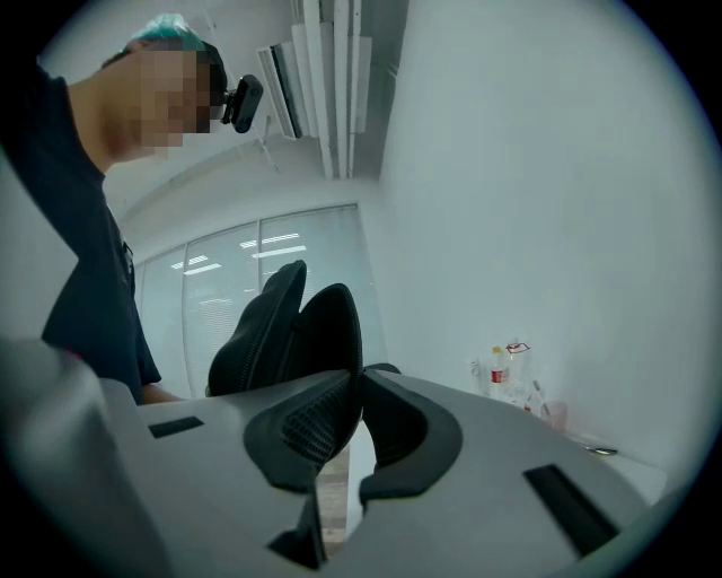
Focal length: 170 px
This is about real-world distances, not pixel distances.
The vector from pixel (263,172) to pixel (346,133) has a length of 129 centimeters.
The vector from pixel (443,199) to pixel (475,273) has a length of 40 centimeters.
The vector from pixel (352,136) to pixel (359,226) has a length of 89 centimeters.
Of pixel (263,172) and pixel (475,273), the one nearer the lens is pixel (475,273).
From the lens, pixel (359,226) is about 173 centimeters away.
